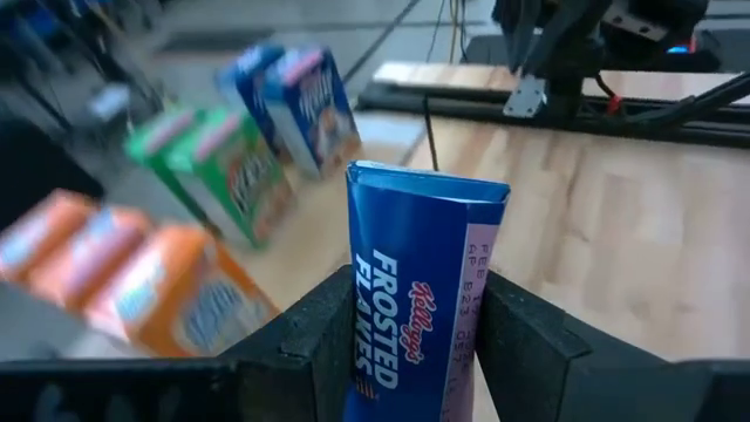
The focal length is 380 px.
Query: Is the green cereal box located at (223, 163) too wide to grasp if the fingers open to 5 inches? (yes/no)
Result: no
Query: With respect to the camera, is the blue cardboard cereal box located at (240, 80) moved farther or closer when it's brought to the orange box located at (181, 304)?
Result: closer
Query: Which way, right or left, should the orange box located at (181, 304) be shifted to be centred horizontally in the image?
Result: right
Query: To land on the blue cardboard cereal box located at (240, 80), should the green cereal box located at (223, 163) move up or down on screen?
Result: up
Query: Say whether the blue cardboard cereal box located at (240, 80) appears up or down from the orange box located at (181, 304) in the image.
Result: up
